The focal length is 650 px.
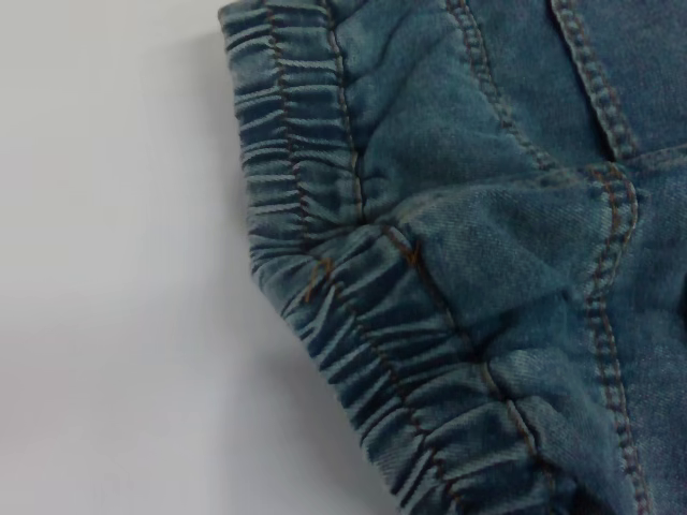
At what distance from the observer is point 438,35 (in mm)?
315

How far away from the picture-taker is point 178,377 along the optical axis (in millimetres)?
286

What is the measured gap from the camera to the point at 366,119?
310 mm

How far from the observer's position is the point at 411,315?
0.26m

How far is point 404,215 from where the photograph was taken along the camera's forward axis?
0.28 m

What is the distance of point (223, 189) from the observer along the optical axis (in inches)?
12.34

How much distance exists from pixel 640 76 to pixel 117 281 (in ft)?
0.84

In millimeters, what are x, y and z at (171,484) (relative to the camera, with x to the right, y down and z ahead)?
(-68, 93, 273)

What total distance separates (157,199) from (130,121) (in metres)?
0.04

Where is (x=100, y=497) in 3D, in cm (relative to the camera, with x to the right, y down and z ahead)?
(-9.7, 9.8, 27.1)

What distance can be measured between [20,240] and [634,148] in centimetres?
27.9

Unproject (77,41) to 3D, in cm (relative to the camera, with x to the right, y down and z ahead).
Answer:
(-13.1, -11.1, 33.6)

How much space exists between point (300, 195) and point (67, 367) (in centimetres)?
12.7

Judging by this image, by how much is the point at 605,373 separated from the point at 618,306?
0.097ft

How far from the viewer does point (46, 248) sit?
0.30m

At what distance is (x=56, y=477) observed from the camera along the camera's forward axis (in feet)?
0.90

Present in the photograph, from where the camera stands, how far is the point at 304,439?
0.28 metres

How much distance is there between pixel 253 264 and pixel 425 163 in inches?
3.55
